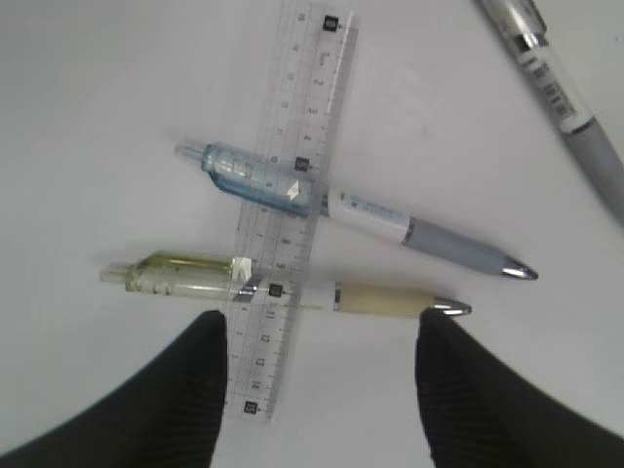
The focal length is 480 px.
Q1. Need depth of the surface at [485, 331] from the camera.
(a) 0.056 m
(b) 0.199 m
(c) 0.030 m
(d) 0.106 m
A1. (b) 0.199 m

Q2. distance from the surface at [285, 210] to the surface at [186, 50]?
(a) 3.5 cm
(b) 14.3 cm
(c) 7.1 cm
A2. (c) 7.1 cm

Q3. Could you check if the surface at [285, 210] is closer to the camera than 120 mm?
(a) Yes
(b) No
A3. (b) No

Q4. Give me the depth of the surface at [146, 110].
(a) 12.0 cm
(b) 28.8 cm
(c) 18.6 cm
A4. (c) 18.6 cm

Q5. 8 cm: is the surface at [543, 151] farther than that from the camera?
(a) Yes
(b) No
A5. (a) Yes

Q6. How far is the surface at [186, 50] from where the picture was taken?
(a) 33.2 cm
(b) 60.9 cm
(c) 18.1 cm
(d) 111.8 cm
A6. (c) 18.1 cm

